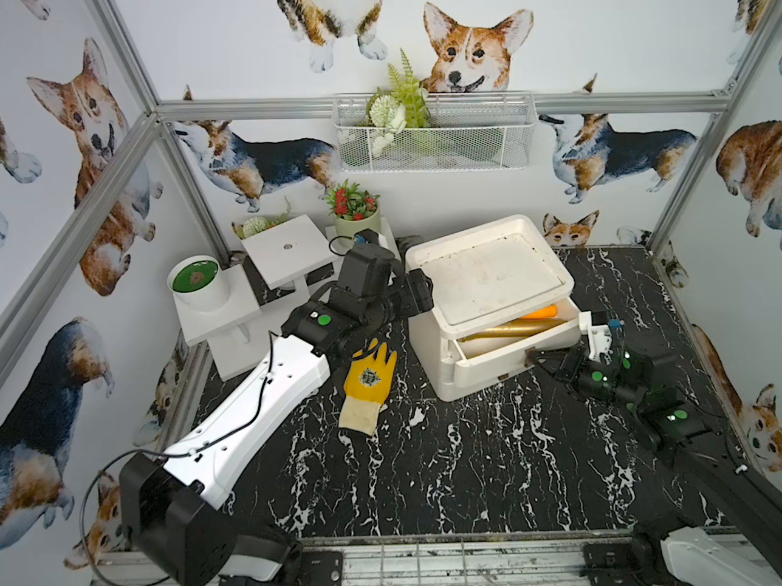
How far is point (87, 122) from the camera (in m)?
0.768
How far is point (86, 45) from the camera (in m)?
0.768
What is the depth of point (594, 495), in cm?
83.7
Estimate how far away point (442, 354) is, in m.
0.838
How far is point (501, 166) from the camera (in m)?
0.924
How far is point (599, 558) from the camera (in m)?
0.765
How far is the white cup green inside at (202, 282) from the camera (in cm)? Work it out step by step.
Edge pixels: (183, 301), (220, 264)
Actual size ≈ 9.8 cm
Apparent size = sqrt((220 - 183)^2 + (301 - 264)^2) = 52 px
Focal length ≈ 450 px
Distance = focal length * actual size / apparent size = 450 * 9.8 / 52 = 84.8 cm
